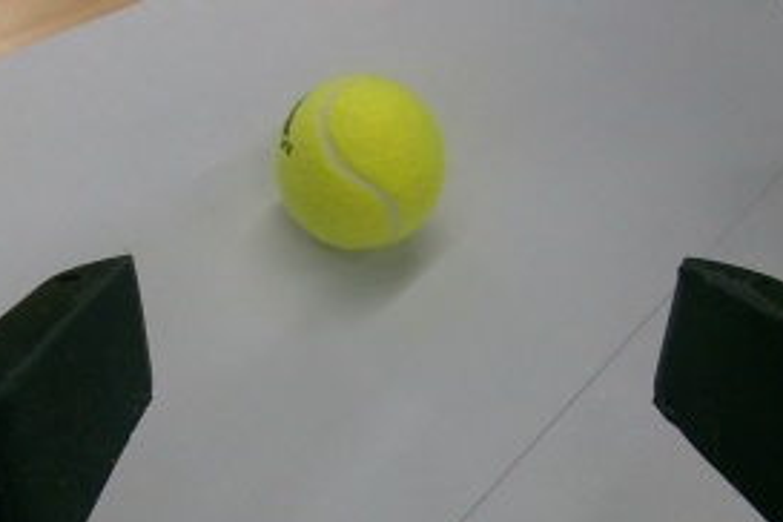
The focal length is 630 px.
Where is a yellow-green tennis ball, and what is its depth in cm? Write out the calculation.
Position in the image: (362, 147)
Edges: (359, 76), (359, 248)
Apparent span = 248 − 76 = 172 px
True span ≈ 6.2 cm
Depth = focal length × true span / apparent span = 630 × 6.2 / 172 = 22.7 cm
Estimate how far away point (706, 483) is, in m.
0.237
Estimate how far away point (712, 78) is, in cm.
37.1
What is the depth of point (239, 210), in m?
0.269
